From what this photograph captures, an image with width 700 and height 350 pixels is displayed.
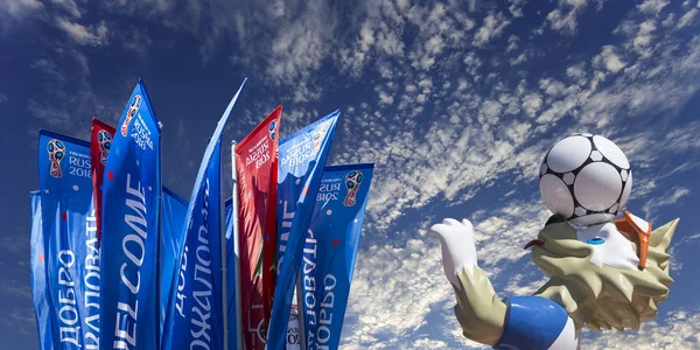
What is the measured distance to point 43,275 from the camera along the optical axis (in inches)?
517

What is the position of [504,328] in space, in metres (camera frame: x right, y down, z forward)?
(1.35, 1.34, 4.41)

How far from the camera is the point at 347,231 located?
13367 mm

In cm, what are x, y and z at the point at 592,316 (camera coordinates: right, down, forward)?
(230, 134, 479)

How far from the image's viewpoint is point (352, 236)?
1338cm

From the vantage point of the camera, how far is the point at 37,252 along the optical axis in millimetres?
13734

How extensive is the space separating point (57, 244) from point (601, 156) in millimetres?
11897

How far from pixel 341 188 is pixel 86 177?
21.5ft

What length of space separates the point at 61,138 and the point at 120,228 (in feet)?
17.3

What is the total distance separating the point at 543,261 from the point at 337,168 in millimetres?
9649

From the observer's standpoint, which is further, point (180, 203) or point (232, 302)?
point (180, 203)

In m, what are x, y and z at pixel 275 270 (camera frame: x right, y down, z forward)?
(-1.72, 2.20, 11.70)

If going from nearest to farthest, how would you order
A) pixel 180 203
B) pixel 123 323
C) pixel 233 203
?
pixel 123 323 → pixel 233 203 → pixel 180 203

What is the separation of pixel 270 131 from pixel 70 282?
590cm

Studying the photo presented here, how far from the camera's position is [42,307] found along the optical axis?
12883 millimetres

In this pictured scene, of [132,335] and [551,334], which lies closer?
[551,334]

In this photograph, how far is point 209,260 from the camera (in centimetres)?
1141

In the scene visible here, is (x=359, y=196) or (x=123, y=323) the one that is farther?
(x=359, y=196)

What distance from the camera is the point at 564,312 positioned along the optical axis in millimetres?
4570

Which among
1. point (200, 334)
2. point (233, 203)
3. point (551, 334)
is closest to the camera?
point (551, 334)

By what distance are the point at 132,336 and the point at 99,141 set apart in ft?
14.2

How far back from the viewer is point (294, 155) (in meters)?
12.2

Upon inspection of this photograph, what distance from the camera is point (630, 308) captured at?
4.79 m
